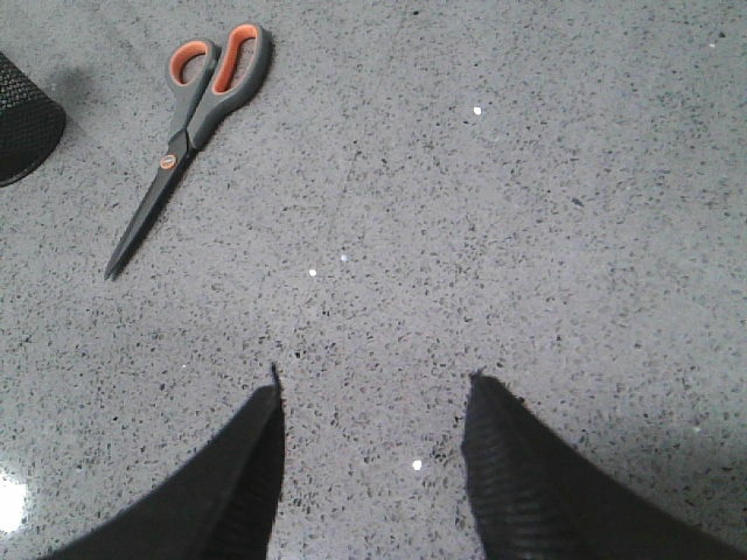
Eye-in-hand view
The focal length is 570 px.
Question: relative position of the scissors near (206,98) wrt fingertips in gripper coords
Report lengths in centimeters.
Answer: 10.9cm to the left / 4.3cm up / 29.4cm forward

